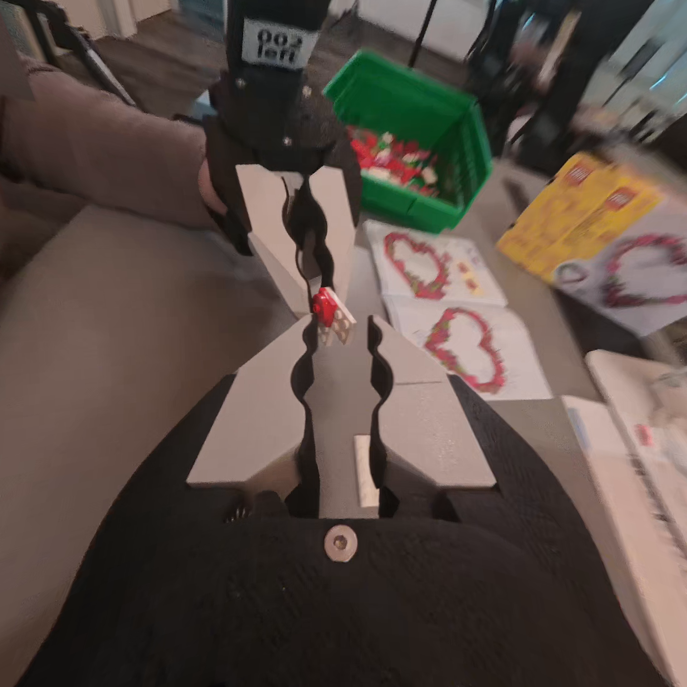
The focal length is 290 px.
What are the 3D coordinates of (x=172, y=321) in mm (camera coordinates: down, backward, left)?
(-18, -235, 139)

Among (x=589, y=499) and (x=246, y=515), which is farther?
(x=589, y=499)

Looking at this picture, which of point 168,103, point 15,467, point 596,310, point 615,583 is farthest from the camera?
point 168,103

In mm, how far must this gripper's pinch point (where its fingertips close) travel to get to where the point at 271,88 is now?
147

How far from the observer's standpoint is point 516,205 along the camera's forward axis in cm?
55.5

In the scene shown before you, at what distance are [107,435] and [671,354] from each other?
66.5 centimetres

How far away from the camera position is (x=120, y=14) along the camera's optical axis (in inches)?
83.46

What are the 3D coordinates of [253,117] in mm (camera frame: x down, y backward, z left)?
(-130, -166, 52)

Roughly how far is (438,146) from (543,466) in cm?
64.4

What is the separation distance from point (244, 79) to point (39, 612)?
297 millimetres

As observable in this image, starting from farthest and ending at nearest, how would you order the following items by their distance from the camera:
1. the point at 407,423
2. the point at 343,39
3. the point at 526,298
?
1. the point at 343,39
2. the point at 526,298
3. the point at 407,423

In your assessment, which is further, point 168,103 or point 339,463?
point 168,103

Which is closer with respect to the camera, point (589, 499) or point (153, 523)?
point (153, 523)

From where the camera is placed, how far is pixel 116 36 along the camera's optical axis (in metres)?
2.190

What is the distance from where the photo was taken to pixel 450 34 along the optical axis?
4.813 m

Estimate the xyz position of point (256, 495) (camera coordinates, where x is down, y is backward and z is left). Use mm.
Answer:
(33, -63, 19)

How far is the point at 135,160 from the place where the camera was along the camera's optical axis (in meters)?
0.252

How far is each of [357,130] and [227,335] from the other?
0.471 meters

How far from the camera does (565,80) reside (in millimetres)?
1756

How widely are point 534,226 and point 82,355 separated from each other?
517 mm

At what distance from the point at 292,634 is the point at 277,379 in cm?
6.2

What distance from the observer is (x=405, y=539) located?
1.99 inches

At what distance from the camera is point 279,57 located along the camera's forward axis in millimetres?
166

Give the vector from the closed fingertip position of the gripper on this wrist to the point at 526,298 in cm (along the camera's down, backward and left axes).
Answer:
(-4.7, -23.8, -24.8)

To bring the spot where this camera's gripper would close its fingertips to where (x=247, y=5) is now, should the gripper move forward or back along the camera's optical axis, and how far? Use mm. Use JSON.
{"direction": "back", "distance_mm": 20}

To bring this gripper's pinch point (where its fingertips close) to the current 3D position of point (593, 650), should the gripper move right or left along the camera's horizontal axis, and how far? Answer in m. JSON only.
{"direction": "right", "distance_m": 0.034}

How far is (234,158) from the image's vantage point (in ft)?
0.529
